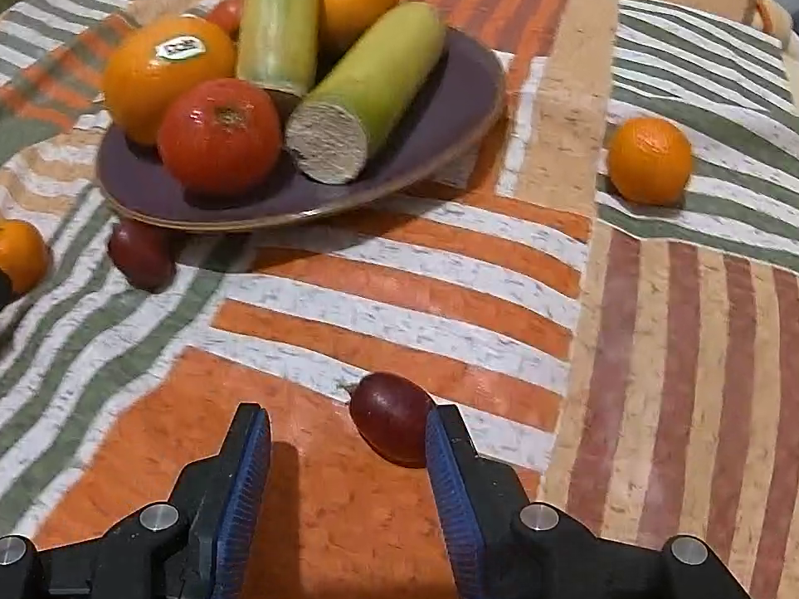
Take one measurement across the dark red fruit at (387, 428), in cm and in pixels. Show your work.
Actual size ≈ 2.2 cm
Edge pixels: (383, 458), (395, 374)
Apparent size = √((395 - 383)² + (458 - 374)²) = 85 px
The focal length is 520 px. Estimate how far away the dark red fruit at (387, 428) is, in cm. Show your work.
Depth = focal length × actual size / apparent size = 520 × 2.2 / 85 = 13.5 cm
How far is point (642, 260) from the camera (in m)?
0.16
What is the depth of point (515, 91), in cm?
21.1
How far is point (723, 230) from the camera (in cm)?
16.5
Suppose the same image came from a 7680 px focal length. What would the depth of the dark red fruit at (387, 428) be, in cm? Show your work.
Depth = focal length × actual size / apparent size = 7680 × 2.2 / 85 = 198.8 cm
